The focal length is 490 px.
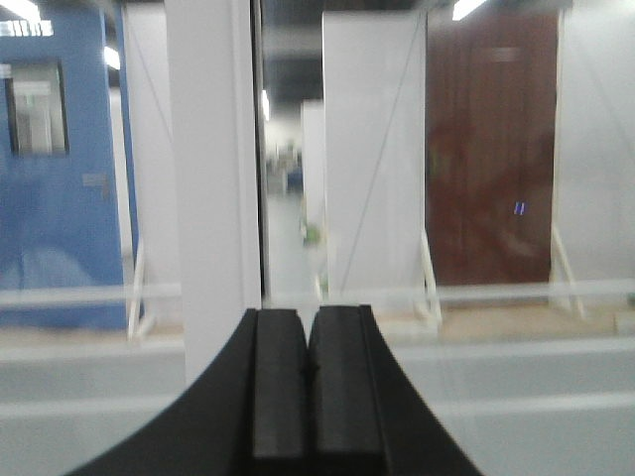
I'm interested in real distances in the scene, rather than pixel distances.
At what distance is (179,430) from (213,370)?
0.018 metres

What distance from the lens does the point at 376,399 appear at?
0.083 metres

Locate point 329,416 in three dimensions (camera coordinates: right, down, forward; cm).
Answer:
(0.4, 3.2, 8.0)

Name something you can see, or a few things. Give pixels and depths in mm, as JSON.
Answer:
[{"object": "white frame stile", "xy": [213, 178], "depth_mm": 461}]

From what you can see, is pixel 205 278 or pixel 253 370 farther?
pixel 205 278

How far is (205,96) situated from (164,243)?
0.541ft

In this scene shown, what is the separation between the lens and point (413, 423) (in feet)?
0.252

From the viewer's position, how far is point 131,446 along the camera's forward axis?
70 mm

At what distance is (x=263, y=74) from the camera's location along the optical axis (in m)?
0.491

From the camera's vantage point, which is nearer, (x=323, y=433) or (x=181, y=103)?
(x=323, y=433)

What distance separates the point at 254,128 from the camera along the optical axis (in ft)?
1.554

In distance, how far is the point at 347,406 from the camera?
0.081m

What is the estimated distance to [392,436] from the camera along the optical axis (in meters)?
0.074

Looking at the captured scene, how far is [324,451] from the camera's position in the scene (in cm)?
7.5

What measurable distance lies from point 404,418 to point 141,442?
40mm

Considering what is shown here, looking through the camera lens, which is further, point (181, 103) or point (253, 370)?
point (181, 103)

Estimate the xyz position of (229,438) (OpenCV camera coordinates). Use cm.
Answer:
(-1.1, 3.2, 7.2)
